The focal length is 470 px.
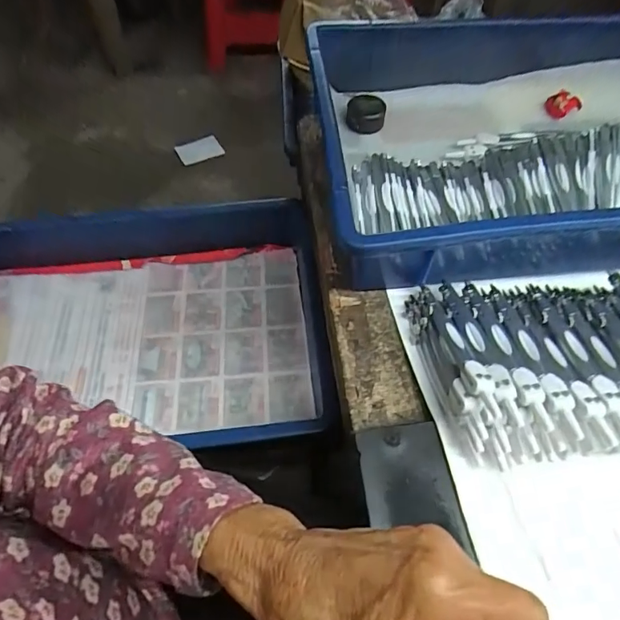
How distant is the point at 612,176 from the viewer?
1.236 feet

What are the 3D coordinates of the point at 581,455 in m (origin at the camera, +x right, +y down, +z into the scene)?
(0.173, 0.093, 0.300)

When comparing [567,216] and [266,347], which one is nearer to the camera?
[567,216]

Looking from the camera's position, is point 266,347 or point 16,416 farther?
point 266,347

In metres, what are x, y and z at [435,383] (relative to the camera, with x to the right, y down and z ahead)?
(0.084, 0.049, 0.312)

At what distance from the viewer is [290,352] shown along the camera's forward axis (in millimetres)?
533

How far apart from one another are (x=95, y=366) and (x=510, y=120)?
0.52 metres

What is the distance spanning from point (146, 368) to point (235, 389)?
0.350 feet

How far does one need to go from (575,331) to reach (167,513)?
0.922 feet

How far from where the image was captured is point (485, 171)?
40.5 cm

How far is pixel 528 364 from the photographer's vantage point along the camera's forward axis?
300 mm

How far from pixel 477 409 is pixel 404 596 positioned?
0.14 metres

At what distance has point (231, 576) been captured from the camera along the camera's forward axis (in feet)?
0.62

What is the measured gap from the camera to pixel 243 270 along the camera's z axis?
0.61 meters

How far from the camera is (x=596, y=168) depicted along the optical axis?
0.38 m

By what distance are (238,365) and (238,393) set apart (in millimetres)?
34

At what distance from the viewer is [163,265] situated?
0.61 meters

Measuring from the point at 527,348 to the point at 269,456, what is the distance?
230mm

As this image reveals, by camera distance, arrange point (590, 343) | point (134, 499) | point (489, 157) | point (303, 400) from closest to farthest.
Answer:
point (134, 499) < point (590, 343) < point (489, 157) < point (303, 400)

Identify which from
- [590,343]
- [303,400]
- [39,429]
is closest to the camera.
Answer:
[39,429]

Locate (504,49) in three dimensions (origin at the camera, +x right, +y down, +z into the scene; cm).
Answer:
(23.3, -31.3, 56.3)

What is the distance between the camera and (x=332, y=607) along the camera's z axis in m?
0.17

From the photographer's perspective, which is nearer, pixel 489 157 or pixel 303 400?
pixel 489 157
